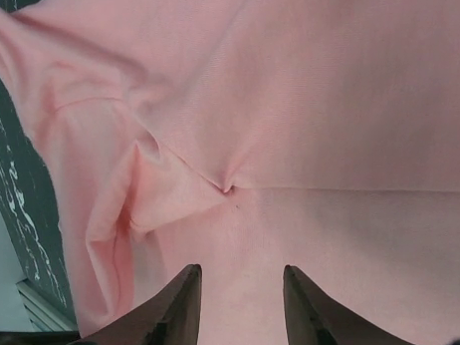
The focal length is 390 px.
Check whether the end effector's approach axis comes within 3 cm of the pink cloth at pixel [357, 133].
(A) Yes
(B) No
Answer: B
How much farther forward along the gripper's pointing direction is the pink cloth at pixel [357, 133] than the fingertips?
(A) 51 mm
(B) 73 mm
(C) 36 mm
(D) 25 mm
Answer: C
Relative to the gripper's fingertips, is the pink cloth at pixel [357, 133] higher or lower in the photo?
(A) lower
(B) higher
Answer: B
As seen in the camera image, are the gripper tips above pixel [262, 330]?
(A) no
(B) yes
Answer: B
